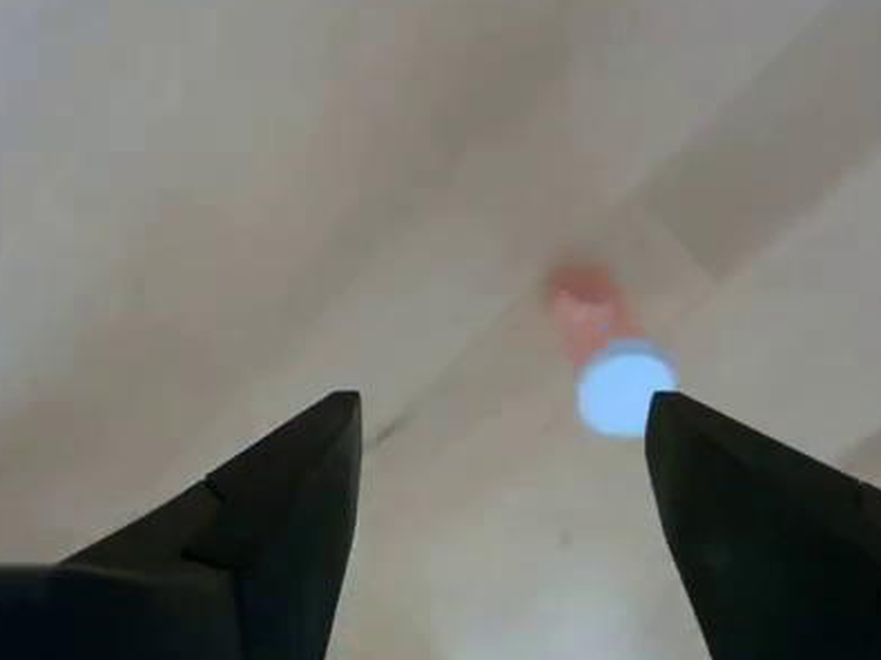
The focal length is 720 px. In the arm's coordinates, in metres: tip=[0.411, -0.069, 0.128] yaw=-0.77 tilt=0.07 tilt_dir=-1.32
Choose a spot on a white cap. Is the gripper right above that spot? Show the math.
White cap: pixel (625, 373)
Going straight down, the gripper lands at: (446, 219)
Offset right in the image ≈ 0.042 m
Offset up in the image ≈ -0.026 m
Image right, in the arm's axes = (cos(yaw), sin(yaw)) = (cos(-0.77), sin(-0.77)) = (0.718, -0.696)
Image up, in the arm's axes = (-sin(yaw), cos(yaw)) = (0.696, 0.718)
Move = offset right · image right + offset up · image up = 0.042 · (0.718, -0.696) + (-0.026) · (0.696, 0.718) = (0.012, -0.048) m
Target = tip + move = (0.411, -0.069) + (0.012, -0.048) = (0.423, -0.117) m
Distance to move = √(0.012² + (-0.048)²) = 0.049 m
Lined up (within 0.02 m)? 0.049 ≥ 0.02, so no
